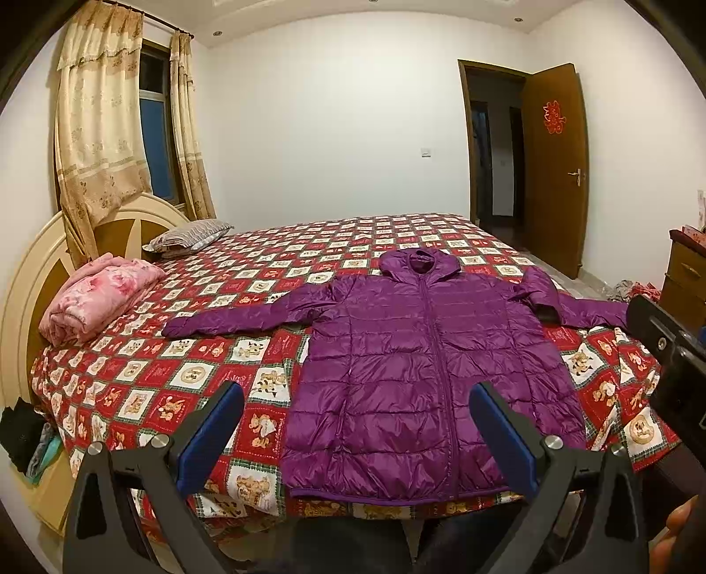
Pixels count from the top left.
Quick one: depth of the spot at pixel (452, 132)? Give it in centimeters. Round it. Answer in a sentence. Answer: The distance between the lens and the spot at pixel (452, 132) is 206 centimeters.
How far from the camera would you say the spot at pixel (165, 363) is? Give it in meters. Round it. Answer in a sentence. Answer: Relative to the camera, the spot at pixel (165, 363) sits at a depth of 0.49 meters.
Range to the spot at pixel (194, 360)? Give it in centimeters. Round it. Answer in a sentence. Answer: The spot at pixel (194, 360) appears at a camera distance of 49 centimeters.
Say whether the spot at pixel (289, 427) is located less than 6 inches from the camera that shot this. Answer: no
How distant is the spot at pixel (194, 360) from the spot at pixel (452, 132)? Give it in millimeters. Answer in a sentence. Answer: The distance from the spot at pixel (452, 132) to the spot at pixel (194, 360) is 2637 millimeters.
